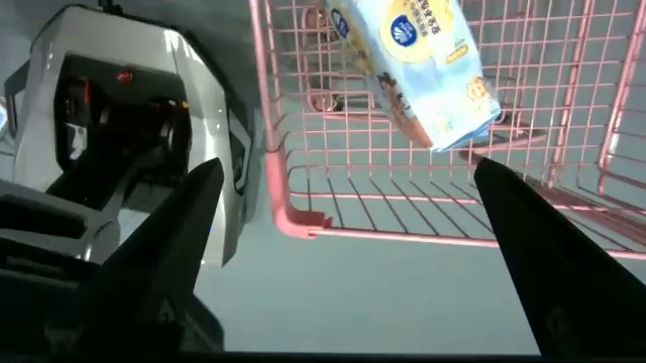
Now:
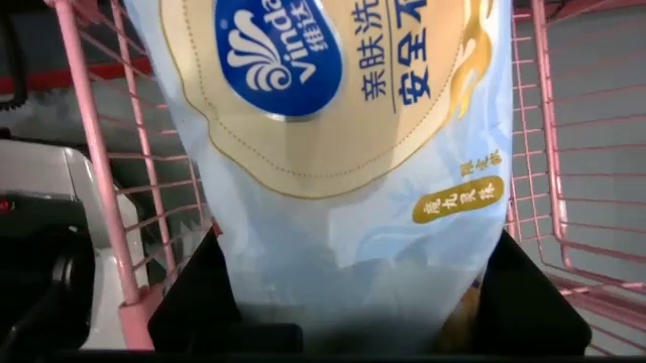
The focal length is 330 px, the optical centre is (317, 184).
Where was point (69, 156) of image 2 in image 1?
[172, 37]
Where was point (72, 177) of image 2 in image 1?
[174, 57]
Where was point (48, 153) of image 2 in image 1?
[156, 33]
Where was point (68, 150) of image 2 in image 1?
[171, 31]
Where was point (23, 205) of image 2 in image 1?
[137, 77]
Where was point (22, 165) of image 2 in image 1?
[136, 42]
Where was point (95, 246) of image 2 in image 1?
[192, 118]
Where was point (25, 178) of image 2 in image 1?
[139, 54]
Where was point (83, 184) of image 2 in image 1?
[183, 63]
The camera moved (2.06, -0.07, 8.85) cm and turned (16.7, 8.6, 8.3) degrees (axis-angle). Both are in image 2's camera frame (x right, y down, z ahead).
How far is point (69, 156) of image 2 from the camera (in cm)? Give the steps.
In image 1: (172, 37)
Lens distortion: small
Corrected for the turn = (172, 37) rotated by (-16.7, -8.6, -8.3) degrees = (109, 160)
Parallax in x = 109 - 69 = 40 px
Pixels from centre = 109 - 317 = -208 px
Depth = (focal length * move right - pixels from centre * move ahead) / parallax = (330 * 2.06 - (-208) * 8.85) / 40 = (679.8 - (-1840.8)) / 40 = 2520.6 / 40 = 63.0 cm
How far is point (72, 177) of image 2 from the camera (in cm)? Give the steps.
In image 1: (174, 57)
Lens distortion: small
Corrected for the turn = (174, 57) rotated by (-16.7, -8.6, -8.3) degrees = (111, 178)
Parallax in x = 111 - 72 = 39 px
Pixels from centre = 111 - 317 = -206 px
Depth = (focal length * move right - pixels from centre * move ahead) / parallax = (330 * 2.06 - (-206) * 8.85) / 39 = (679.8 - (-1823.1)) / 39 = 2502.9 / 39 = 64.2 cm
